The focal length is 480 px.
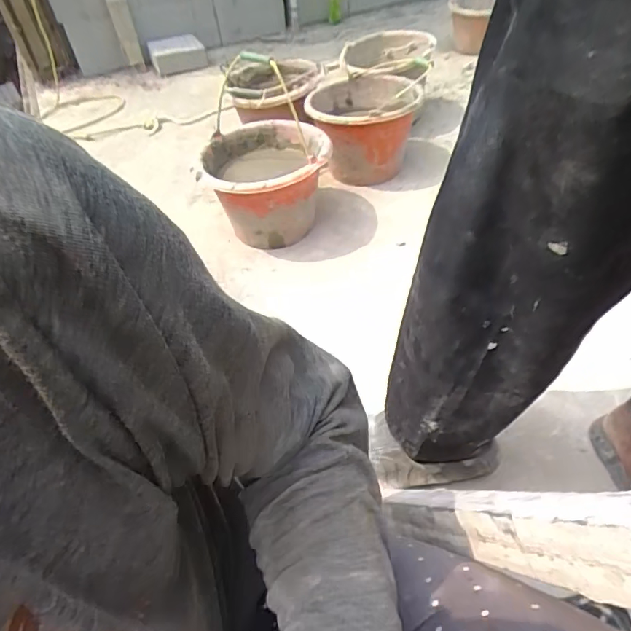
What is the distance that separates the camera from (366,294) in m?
1.232

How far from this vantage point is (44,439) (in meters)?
0.139

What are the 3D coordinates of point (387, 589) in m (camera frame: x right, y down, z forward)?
(0.037, 0.141, 0.245)

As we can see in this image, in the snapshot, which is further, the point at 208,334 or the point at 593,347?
the point at 593,347

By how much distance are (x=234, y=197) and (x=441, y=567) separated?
79.4 cm

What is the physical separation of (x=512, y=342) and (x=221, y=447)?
303 mm

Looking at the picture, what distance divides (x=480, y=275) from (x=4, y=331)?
0.337m

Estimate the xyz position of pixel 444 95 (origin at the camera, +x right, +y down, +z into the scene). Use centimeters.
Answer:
(46.6, -79.1, 171.9)

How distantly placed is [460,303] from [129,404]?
31.4 cm

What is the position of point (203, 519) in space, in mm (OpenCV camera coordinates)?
(-69, 126, 294)

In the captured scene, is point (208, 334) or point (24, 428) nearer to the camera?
point (24, 428)

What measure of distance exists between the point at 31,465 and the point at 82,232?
0.069 meters

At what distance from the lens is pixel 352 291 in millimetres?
1220

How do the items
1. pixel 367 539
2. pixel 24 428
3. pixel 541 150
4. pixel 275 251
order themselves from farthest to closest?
pixel 275 251
pixel 541 150
pixel 367 539
pixel 24 428

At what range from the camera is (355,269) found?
3.772 feet

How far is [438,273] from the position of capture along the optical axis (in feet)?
1.298

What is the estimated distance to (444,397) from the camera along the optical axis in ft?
1.593

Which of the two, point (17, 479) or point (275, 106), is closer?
point (17, 479)

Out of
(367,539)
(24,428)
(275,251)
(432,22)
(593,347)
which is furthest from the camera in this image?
(432,22)

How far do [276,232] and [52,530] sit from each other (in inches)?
38.15

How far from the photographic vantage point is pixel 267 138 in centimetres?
111.7

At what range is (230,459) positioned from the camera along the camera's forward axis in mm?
227

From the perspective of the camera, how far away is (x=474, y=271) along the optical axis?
377 millimetres
